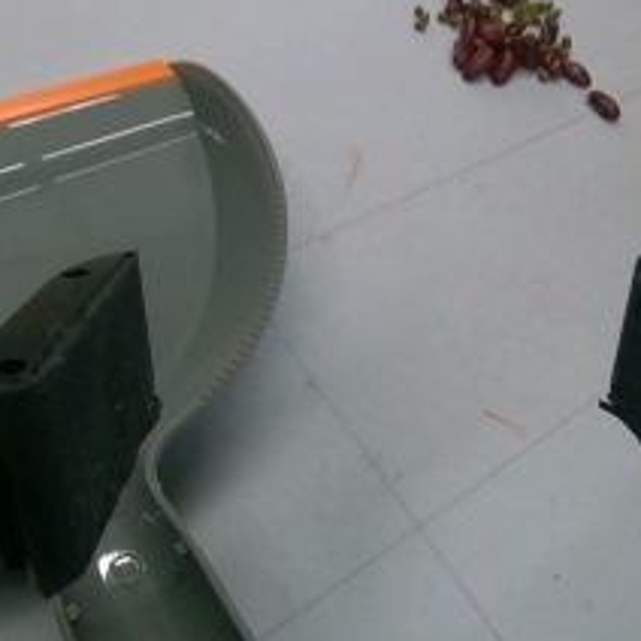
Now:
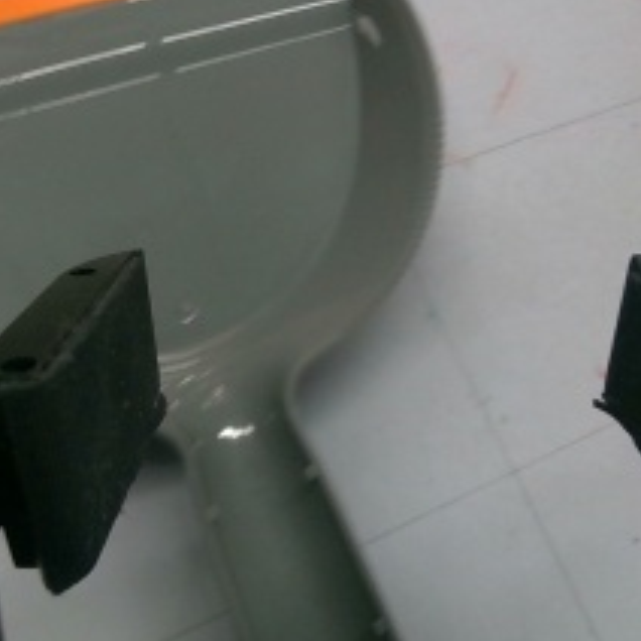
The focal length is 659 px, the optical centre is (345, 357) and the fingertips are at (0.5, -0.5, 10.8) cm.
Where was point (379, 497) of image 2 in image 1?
[277, 579]
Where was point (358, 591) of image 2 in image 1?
out of view
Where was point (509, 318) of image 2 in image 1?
[389, 376]
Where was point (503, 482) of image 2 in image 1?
[409, 539]
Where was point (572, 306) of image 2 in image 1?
[449, 355]
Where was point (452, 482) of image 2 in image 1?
[355, 549]
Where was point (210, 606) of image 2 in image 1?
out of view
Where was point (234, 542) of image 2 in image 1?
out of view
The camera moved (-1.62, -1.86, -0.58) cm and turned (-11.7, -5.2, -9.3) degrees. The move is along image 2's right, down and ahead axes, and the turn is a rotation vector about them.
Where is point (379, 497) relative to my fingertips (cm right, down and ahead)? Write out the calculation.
In image 1: (277, 579)
Lens distortion: small
With the camera's turn undone = (277, 579) rotated by (11.7, 5.2, 9.3) degrees = (316, 428)
Shift in y = 428 - 497 = -69 px
Pixels from centre = 428 - 357 = 71 px
Depth = (focal length · move down - pixels from centre · move ahead) / shift = (659 · (-1.86) - 71 · (-0.58)) / (-69) = (-1225.74 - (-41.18)) / (-69) = -1184.56 / (-69) = 17.2 cm
Right of the camera = (x - centre x) · depth / focal length = (379 - 345) · 17.2 / 659 = 0.9 cm
Down from the camera = (y - centre y) · depth / focal length = (497 - 357) · 17.2 / 659 = 3.7 cm
From the fingertips = (right, down, depth) - fingertips = (0.9, 3.7, 17.2) - (0.5, -0.5, 10.8) = (0.4, 4.2, 6.4) cm
Is that point where the fingertips would close? no
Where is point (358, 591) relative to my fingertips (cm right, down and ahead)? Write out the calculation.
In image 1: out of view, so can't triangulate
Depth by eye ≈ 16.4 cm
Right of the camera = (x - centre x) · depth / focal length = (358 - 345) · 16.4 / 659 = 0.3 cm
Down from the camera = (y - centre y) · depth / focal length = (591 - 357) · 16.4 / 659 = 5.8 cm
From the fingertips = (right, down, depth) - fingertips = (0.3, 5.8, 16.4) - (0.5, -0.5, 10.8) = (-0.2, 6.3, 5.6) cm
Is that point where the fingertips would close? no
